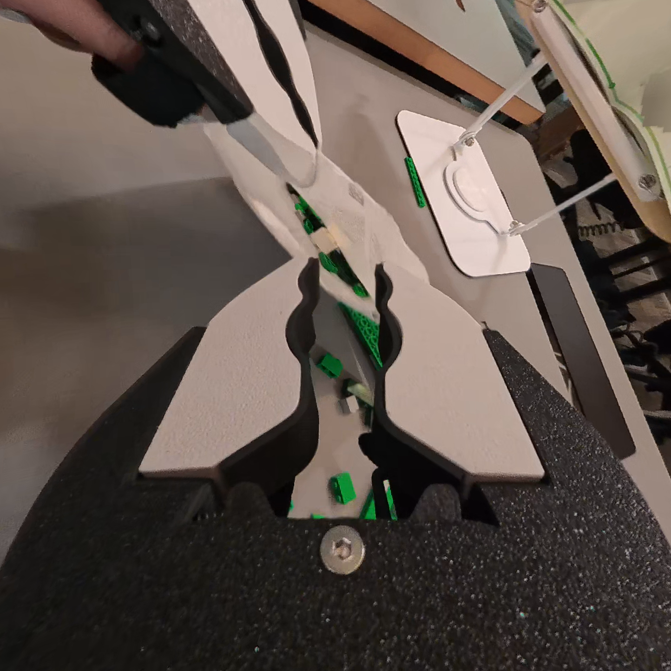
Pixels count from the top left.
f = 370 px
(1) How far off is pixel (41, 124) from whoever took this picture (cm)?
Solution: 21.5cm
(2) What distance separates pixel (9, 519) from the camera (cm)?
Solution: 17.2cm
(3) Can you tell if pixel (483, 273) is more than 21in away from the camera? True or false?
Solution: False
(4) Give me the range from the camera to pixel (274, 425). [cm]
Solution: 7.2cm
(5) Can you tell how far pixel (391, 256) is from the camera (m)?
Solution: 0.158m
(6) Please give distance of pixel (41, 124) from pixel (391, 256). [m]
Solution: 0.227m
